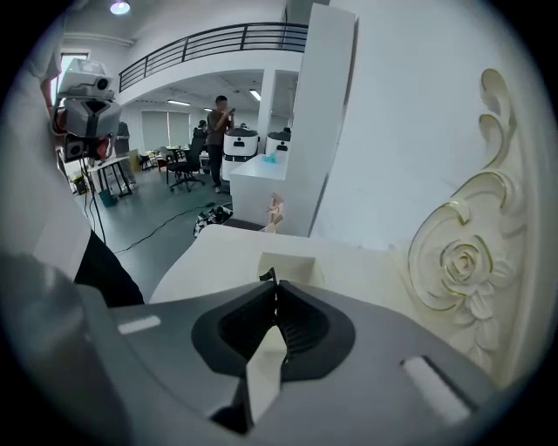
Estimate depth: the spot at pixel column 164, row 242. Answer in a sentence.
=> From the lens, the spot at pixel column 164, row 242 is about 1.217 m away.
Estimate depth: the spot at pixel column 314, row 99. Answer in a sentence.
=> From the lens, the spot at pixel column 314, row 99 is about 0.551 m away.
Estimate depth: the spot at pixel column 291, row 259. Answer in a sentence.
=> From the lens, the spot at pixel column 291, row 259 is about 0.239 m away.
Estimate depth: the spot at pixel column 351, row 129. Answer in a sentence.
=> From the lens, the spot at pixel column 351, row 129 is about 0.506 m away.
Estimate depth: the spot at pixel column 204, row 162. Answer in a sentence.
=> From the lens, the spot at pixel column 204, row 162 is about 2.997 m away.
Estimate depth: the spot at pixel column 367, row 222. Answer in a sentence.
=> From the lens, the spot at pixel column 367, row 222 is about 0.366 m away.
